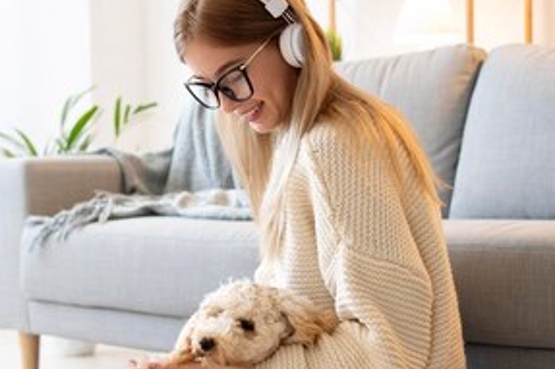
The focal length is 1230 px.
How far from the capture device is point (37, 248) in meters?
3.07

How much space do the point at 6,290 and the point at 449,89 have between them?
1.24 metres

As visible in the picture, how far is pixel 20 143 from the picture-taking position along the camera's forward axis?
4592mm

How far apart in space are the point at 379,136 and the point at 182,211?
118cm

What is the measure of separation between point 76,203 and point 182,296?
68 centimetres

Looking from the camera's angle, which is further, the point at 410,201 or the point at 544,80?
the point at 544,80

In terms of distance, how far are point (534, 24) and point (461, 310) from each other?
7.50ft

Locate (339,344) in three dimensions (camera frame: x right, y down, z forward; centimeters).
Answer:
(9, 22, 173)

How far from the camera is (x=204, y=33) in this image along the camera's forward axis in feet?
5.95

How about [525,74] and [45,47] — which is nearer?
[525,74]

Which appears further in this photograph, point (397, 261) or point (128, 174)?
point (128, 174)

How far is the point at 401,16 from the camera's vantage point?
167 inches

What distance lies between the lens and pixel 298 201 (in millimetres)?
1832

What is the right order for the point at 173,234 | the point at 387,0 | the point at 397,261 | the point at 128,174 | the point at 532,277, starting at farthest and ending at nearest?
the point at 387,0 > the point at 128,174 > the point at 173,234 > the point at 532,277 > the point at 397,261

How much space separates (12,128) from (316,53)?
338 centimetres

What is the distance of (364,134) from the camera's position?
5.91 feet

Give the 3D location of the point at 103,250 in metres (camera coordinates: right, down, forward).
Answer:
(-0.41, 0.16, 2.90)

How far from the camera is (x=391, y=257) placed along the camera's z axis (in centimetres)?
175

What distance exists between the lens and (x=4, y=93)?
4969mm

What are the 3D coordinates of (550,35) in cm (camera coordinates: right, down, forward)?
(91, -50, 427)

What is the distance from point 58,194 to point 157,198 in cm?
27

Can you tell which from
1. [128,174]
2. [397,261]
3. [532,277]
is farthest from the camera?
[128,174]

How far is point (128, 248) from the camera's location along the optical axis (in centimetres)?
283
